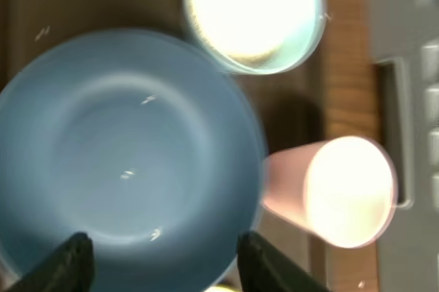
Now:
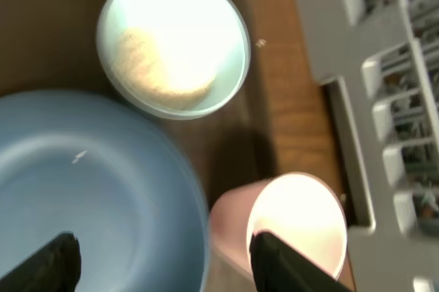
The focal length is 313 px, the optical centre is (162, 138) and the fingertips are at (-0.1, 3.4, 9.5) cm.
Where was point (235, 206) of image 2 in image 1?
[291, 163]
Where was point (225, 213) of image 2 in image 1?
[281, 169]
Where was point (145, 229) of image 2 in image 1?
[201, 174]
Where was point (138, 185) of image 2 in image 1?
[200, 132]
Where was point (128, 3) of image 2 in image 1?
out of view
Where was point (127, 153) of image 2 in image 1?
[195, 100]
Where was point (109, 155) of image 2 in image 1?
[177, 98]
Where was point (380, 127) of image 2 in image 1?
[431, 109]
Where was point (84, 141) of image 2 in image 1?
[155, 83]
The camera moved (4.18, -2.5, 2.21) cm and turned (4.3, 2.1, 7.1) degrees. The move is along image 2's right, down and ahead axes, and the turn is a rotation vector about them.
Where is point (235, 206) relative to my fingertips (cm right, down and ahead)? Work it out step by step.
In image 1: (291, 163)
Lens distortion: small
Without the rotation = (291, 163) rotated by (-4.3, -2.1, -7.1) degrees = (282, 171)
Disparity in x = 282 - 235 = 47 px
Pixels from centre = 282 - 162 = 120 px
Depth = (focal length · move right - pixels from centre · move ahead) / disparity = (313 · 4.18 - 120 · 2.21) / 47 = (1308.34 - 265.2) / 47 = 1043.14 / 47 = 22.2 cm
Right of the camera = (x - centre x) · depth / focal length = (235 - 162) · 22.2 / 313 = 5.2 cm
Down from the camera = (y - centre y) · depth / focal length = (206 - 138) · 22.2 / 313 = 4.8 cm
From the fingertips = (right, down, depth) - fingertips = (5.2, 4.8, 22.2) - (-0.1, 3.4, 9.5) = (5.3, 1.4, 12.7) cm
Would the fingertips close on that exact spot? no
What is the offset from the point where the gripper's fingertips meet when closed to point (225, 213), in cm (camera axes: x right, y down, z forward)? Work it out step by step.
In image 1: (281, 169)
Lens distortion: small
Without the rotation = (281, 169) rotated by (-4.3, -2.1, -7.1) degrees = (273, 178)
Disparity in x = 273 - 225 = 48 px
Pixels from centre = 273 - 162 = 111 px
Depth = (focal length · move right - pixels from centre · move ahead) / disparity = (313 · 4.18 - 111 · 2.21) / 48 = (1308.34 - 245.31) / 48 = 1063.03 / 48 = 22.1 cm
Right of the camera = (x - centre x) · depth / focal length = (225 - 162) · 22.1 / 313 = 4.4 cm
Down from the camera = (y - centre y) · depth / focal length = (213 - 138) · 22.1 / 313 = 5.3 cm
From the fingertips = (right, down, depth) - fingertips = (4.4, 5.3, 22.1) - (-0.1, 3.4, 9.5) = (4.5, 1.9, 12.6) cm
Would the fingertips close on that exact spot? no
